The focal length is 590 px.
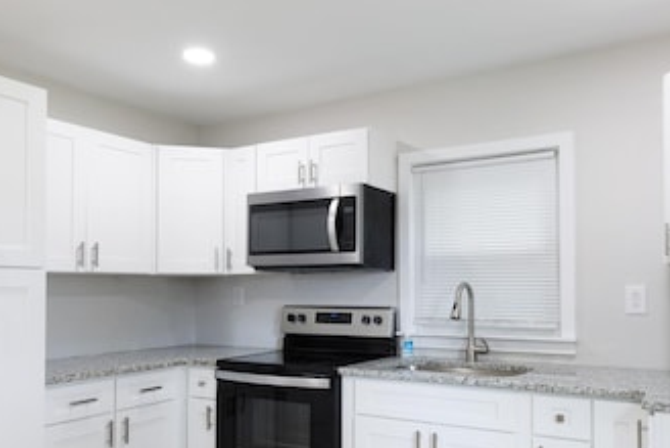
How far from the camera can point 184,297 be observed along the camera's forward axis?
414 cm

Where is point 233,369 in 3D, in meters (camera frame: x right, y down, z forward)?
(-0.52, 0.76, 3.04)

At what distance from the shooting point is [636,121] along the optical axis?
271cm

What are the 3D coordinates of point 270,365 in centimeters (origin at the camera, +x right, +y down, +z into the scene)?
(-32, 72, 293)

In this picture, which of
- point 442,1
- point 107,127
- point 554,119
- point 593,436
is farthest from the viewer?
point 107,127

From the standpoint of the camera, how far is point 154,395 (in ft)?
10.3

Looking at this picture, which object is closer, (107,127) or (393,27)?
(393,27)

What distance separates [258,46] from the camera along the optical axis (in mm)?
2941

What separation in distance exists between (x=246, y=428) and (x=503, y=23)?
2.29 metres

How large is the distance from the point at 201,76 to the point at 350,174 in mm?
977

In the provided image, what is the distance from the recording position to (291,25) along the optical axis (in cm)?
272

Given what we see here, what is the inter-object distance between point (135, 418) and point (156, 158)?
150 cm

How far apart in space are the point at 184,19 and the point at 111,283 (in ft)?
5.66

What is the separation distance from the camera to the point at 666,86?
2.22m

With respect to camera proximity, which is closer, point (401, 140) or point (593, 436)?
point (593, 436)

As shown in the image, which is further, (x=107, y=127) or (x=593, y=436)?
(x=107, y=127)

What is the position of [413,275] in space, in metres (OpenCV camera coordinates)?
(0.45, 0.30, 3.27)

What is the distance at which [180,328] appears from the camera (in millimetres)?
4089

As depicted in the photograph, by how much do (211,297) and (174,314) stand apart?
265 mm

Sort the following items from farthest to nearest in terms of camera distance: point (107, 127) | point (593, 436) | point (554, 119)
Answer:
point (107, 127) > point (554, 119) > point (593, 436)

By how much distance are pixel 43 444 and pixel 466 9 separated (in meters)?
2.57

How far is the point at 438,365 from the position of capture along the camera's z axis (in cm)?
288

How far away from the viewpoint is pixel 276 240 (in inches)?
128
